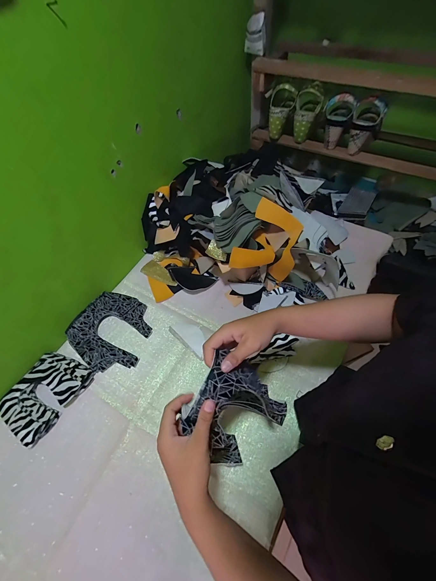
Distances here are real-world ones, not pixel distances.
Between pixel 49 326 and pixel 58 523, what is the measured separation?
0.381 metres

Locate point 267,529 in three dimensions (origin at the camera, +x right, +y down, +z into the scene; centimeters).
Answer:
(8.6, 41.4, 43.9)

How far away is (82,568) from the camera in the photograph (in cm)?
43.2

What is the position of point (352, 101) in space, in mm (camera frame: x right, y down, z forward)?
(384, -539, 726)

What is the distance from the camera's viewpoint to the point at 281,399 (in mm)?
550

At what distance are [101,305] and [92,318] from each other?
3.9 centimetres

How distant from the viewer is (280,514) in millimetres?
453

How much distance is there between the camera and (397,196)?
95.5 centimetres

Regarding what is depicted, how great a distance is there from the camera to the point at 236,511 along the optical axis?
453mm

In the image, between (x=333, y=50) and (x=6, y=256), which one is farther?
(x=333, y=50)

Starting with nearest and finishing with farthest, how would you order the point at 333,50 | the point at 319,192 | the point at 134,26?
the point at 134,26 < the point at 333,50 < the point at 319,192

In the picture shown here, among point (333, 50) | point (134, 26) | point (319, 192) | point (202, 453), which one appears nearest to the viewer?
point (202, 453)

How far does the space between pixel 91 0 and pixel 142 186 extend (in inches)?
12.70

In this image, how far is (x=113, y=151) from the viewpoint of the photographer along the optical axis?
0.547 meters

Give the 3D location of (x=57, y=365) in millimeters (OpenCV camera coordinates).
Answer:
(-369, 174, 586)

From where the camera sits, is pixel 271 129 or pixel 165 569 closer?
pixel 165 569

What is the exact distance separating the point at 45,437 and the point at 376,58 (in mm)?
1249

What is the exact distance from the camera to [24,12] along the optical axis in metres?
0.341

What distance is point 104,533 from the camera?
456 mm

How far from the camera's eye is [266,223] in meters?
0.608

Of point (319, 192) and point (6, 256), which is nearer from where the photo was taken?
point (6, 256)

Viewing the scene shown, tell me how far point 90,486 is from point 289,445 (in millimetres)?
401

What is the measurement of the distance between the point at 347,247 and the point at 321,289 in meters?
0.173
